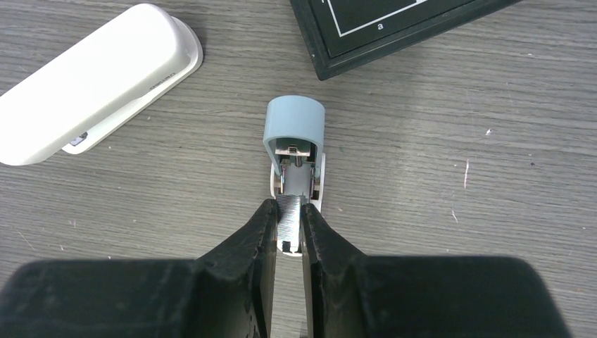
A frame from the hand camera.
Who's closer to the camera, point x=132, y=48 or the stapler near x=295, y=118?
The stapler near x=295, y=118.

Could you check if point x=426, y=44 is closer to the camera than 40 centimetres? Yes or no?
Yes.

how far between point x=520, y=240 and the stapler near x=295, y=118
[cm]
~16.3 centimetres.

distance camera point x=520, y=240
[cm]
~17.7 centimetres.

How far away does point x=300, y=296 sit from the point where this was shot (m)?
~0.201 metres.

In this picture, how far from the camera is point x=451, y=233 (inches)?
~7.1 inches.

